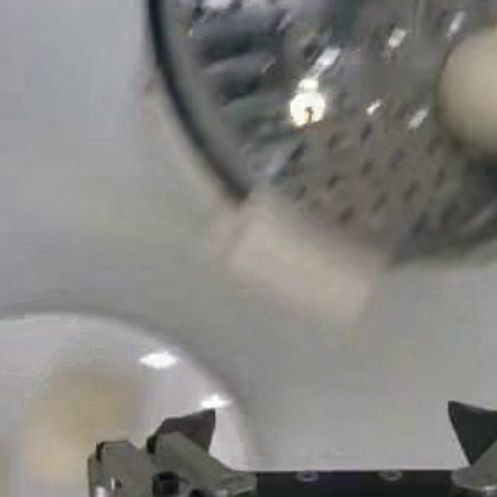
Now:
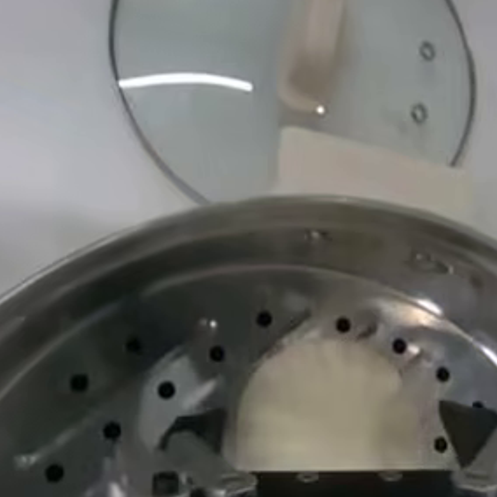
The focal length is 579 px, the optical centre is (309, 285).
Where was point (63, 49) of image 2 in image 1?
out of view
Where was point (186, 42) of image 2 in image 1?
out of view
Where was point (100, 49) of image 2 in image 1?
out of view
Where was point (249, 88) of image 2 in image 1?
out of view
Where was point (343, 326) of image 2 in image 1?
out of view
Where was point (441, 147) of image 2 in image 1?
out of view
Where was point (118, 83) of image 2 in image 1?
out of view
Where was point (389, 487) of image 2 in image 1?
on the gripper
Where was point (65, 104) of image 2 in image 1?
out of view
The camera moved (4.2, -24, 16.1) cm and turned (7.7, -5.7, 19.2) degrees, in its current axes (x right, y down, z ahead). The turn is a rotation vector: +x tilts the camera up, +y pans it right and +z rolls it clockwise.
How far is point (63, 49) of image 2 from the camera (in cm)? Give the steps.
In image 1: out of view, so can't triangulate
Depth by eye ≈ 39.9 cm
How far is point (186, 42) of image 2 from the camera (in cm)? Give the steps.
In image 1: out of view, so can't triangulate
Depth by eye ≈ 42.1 cm
